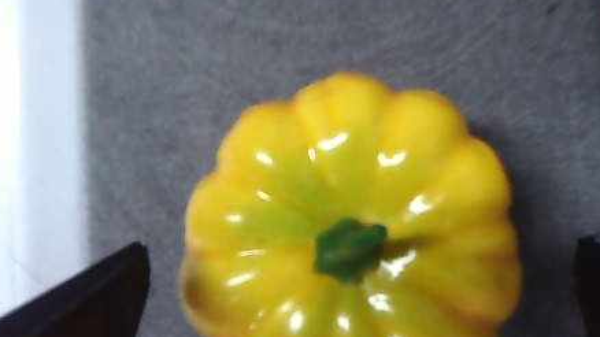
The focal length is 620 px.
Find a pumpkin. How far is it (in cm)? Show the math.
Position in the image: (289, 333)
Endpoints: (191, 318), (509, 189)
Apparent span = sqrt((509 - 191)**2 + (318 - 189)**2) = 343 px
Physical span ~ 7.1 cm
Depth = focal length * physical span / apparent span = 620 * 7.1 / 343 = 12.8 cm
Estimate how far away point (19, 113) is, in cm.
18.0
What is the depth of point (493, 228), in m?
0.128
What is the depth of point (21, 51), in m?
0.182
